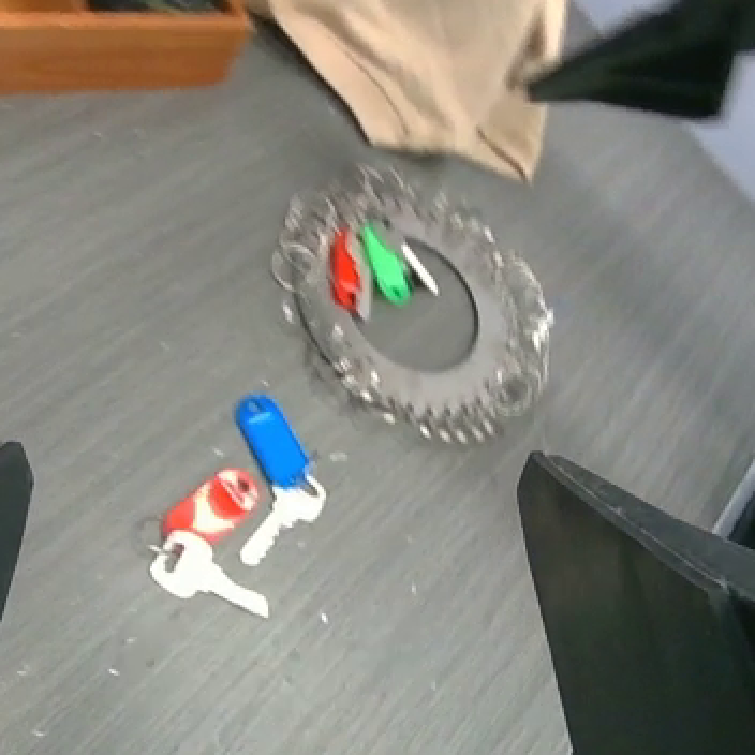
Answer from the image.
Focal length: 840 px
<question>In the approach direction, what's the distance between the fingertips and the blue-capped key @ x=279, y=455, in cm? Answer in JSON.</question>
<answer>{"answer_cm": 13.5}</answer>
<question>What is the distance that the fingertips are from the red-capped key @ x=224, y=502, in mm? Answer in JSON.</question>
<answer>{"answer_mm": 227}</answer>
